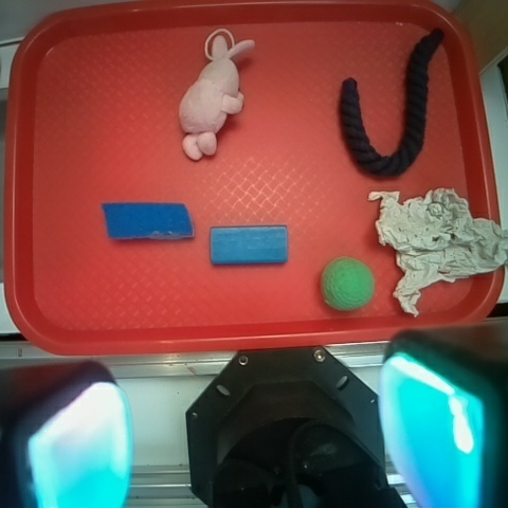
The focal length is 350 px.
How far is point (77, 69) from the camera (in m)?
0.293
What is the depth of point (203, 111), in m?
0.259
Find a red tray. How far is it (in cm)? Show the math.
Location: (73, 319)
Opposite edges: (5, 181), (491, 165)
Size in pixels = √((491 - 5)² + (181 - 165)²) = 486 px
Actual size ≈ 39.9 cm
Distance from the camera = focal length × actual size / size in pixels = 350 × 39.9 / 486 = 28.7 cm
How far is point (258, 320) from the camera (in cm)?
28.3
